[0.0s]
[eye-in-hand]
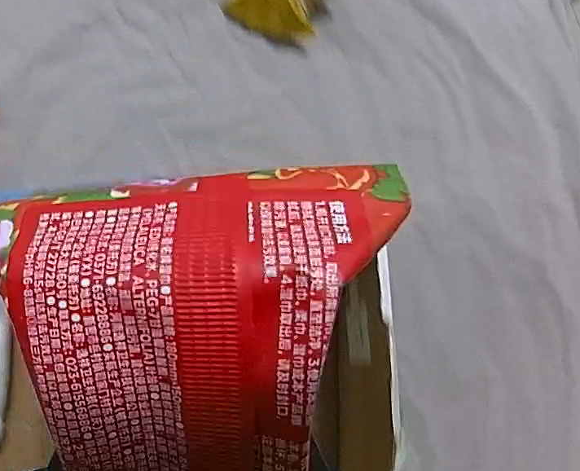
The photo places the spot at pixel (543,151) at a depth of 370 mm.
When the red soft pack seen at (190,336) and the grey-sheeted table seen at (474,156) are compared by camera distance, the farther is the grey-sheeted table.
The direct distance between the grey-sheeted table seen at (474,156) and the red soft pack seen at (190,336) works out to 342 mm.
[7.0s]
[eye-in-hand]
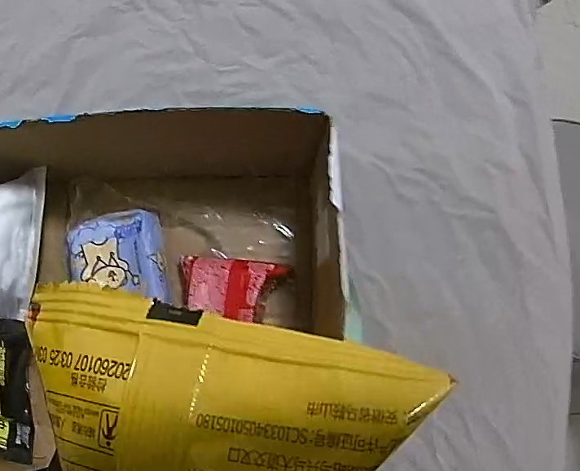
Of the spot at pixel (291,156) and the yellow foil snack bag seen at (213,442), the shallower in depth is the yellow foil snack bag seen at (213,442).
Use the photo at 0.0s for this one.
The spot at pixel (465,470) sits 314 mm from the camera.
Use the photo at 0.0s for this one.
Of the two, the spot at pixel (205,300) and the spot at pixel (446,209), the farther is the spot at pixel (446,209).
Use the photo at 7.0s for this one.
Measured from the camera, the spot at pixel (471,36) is 463 mm away.
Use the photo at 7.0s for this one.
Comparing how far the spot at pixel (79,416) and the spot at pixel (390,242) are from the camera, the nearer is the spot at pixel (79,416).
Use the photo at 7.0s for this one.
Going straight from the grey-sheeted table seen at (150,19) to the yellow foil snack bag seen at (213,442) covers 477 mm.
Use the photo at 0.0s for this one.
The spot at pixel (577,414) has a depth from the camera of 329 mm.
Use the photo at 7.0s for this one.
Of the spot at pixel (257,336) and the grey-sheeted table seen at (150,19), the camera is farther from the grey-sheeted table seen at (150,19).
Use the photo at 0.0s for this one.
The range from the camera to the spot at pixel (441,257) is 345 mm.
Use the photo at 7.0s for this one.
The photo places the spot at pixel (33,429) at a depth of 345 mm.
